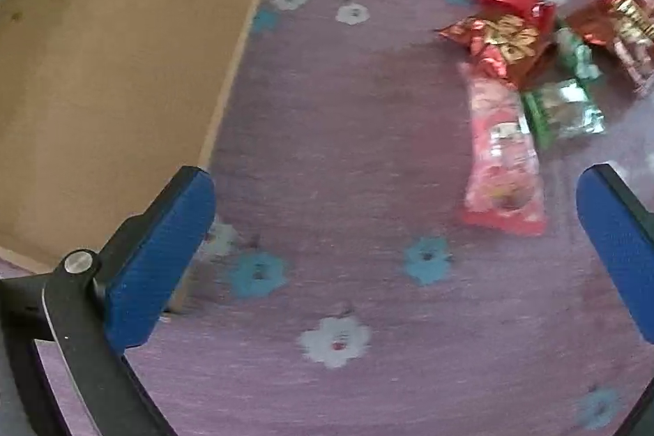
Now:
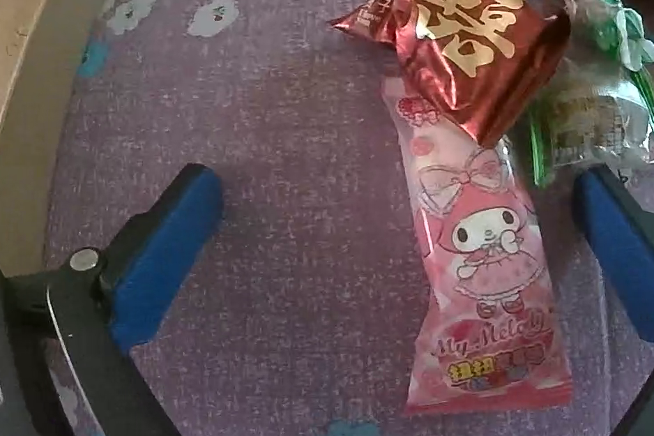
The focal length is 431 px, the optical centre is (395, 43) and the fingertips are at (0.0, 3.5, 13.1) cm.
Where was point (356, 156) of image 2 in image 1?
[440, 100]
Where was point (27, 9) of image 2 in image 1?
out of view
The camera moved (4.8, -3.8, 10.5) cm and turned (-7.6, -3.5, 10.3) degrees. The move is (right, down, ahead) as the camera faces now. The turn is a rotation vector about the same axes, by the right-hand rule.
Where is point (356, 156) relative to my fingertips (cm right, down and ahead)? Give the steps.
In image 1: (440, 100)
Lens distortion: small
With the camera's turn undone = (440, 100) rotated by (7.6, 3.5, -10.3) degrees = (471, 32)
Disparity in y = 32 - 156 = -124 px
Pixels from centre = 32 - 43 = -11 px
Depth = (focal length * move down - pixels from centre * move ahead) / disparity = (431 * (-3.8) - (-11) * 10.5) / (-124) = (-1637.8 - (-115.5)) / (-124) = -1522.3 / (-124) = 12.3 cm
Right of the camera = (x - centre x) * depth / focal length = (356 - 395) * 12.3 / 431 = -1.1 cm
Down from the camera = (y - centre y) * depth / focal length = (156 - 43) * 12.3 / 431 = 3.2 cm
Offset = (right, down, depth) - fingertips = (-1.1, 3.2, 12.3) - (0.0, 3.5, 13.1) = (-1.1, -0.3, -0.8) cm
Would the fingertips close on that exact spot? yes
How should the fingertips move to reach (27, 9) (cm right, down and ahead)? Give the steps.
In image 1: out of view, so can't triangulate
Depth by eye: about 14.2 cm
Right of the camera: about -16.8 cm
Down from the camera: about -1.6 cm
Offset = (right, down, depth) - fingertips = (-16.8, -1.6, 14.2) - (0.0, 3.5, 13.1) = (-16.8, -5.1, 1.1) cm
Would the fingertips close on that exact spot? no
